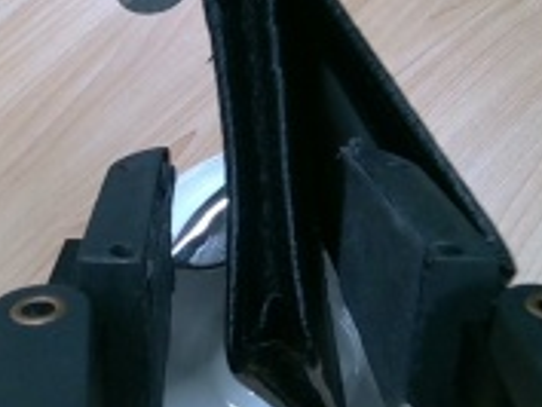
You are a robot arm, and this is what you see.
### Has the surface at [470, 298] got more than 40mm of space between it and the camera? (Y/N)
Y

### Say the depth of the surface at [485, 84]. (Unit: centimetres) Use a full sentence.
From the lens, the surface at [485, 84] is about 38.4cm away.

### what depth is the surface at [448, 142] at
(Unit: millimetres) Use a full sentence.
The range from the camera to the surface at [448, 142] is 368mm.

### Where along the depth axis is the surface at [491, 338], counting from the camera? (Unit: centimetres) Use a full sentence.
The surface at [491, 338] appears at a camera distance of 7.6cm.

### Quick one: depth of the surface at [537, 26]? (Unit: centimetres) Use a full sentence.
Looking through the camera, the surface at [537, 26] is about 40.1cm away.

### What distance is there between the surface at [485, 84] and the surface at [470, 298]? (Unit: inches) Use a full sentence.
The 3D distance between the surface at [485, 84] and the surface at [470, 298] comes to 13.0in.

